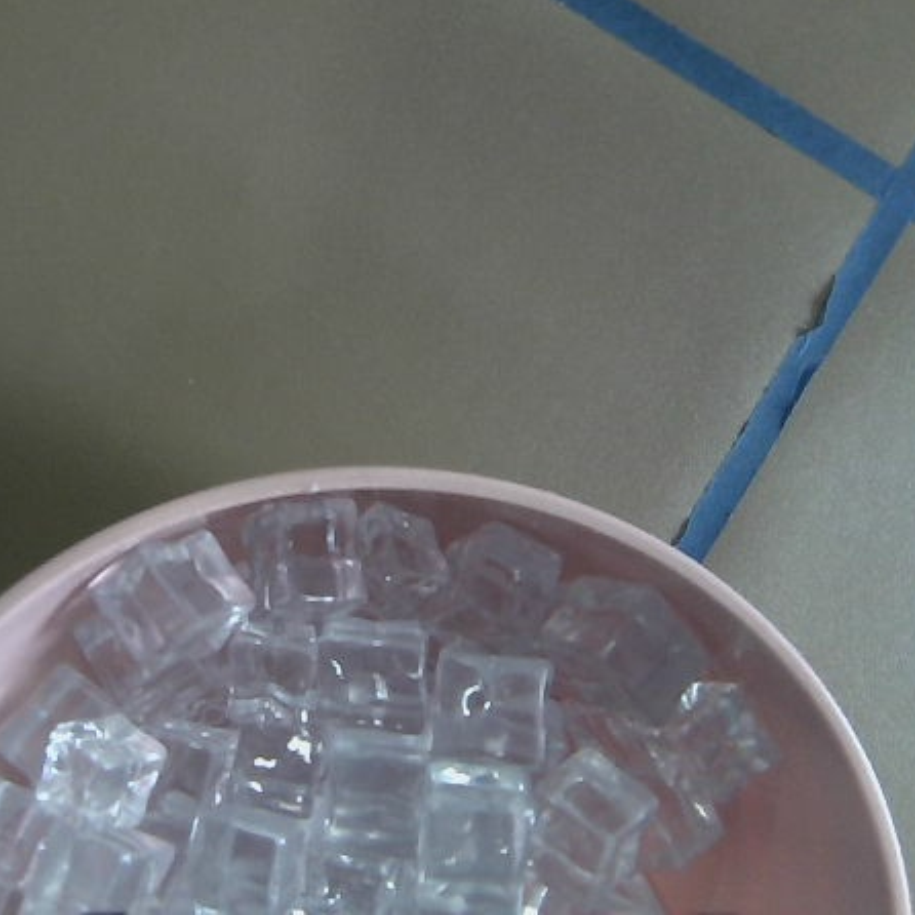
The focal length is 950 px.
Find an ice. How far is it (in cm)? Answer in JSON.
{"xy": [618, 643], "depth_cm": 19.9}
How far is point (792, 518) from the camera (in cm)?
26.7
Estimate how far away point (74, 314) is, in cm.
25.3
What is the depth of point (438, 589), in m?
0.212
